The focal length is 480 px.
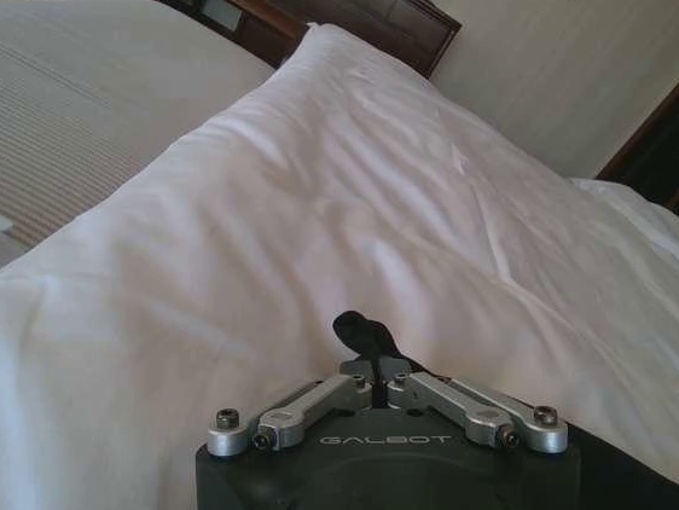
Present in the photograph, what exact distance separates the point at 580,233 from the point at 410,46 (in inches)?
92.44

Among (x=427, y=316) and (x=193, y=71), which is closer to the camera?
(x=427, y=316)

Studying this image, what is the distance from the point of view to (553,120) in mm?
3420

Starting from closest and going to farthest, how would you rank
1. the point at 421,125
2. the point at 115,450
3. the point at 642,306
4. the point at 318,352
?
the point at 115,450 → the point at 318,352 → the point at 642,306 → the point at 421,125

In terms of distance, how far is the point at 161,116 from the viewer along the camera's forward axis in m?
0.76

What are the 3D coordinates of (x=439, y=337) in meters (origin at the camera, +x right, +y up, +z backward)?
(0.060, -0.050, -0.285)

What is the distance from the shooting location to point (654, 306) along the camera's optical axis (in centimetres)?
68.5

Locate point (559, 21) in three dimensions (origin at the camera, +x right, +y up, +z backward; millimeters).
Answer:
(1461, 1550, -3126)

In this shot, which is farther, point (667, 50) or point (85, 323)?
point (667, 50)

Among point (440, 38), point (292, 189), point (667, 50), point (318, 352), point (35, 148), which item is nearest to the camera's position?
point (318, 352)

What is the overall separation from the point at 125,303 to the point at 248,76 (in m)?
1.14

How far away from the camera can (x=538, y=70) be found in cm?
327.7

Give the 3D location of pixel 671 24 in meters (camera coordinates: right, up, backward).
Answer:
(2.177, 1.512, -3.089)

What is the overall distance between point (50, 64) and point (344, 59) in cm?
59.0

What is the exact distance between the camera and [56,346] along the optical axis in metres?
0.17

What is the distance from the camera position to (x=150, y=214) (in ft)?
0.83

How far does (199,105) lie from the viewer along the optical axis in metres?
0.88

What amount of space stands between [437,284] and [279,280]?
125 millimetres

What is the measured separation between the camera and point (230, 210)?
0.28 meters

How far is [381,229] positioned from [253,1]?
1.32m

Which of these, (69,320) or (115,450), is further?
(69,320)

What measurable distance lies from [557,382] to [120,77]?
0.80 metres

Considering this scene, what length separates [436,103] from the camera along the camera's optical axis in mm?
1180
